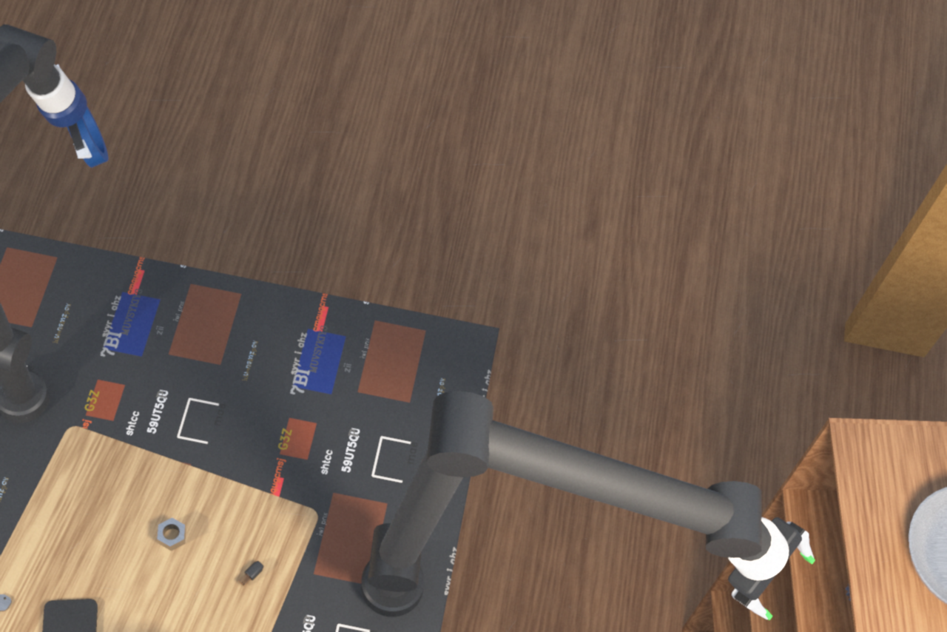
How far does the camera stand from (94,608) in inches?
84.00

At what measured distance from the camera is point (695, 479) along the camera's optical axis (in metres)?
3.205

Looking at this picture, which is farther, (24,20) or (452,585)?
(24,20)

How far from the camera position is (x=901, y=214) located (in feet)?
11.741

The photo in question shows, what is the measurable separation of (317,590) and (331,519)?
0.365 ft

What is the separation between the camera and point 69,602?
2.135 metres

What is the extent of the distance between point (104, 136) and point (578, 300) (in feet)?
3.826

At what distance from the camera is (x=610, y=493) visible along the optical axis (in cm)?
176.7

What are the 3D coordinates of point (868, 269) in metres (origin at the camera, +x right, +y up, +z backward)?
(0.920, 0.108, -3.497)

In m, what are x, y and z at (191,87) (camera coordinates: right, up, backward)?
(-0.674, 0.545, -3.582)

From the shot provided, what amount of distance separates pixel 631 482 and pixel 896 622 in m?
0.495

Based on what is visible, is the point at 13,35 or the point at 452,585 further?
the point at 452,585

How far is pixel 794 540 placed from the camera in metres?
1.956

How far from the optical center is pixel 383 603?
214.6 centimetres

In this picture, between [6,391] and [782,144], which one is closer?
[6,391]

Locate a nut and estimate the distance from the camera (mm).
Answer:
(168, 526), 2196 mm

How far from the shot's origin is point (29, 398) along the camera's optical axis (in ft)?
7.366

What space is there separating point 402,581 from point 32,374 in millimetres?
670
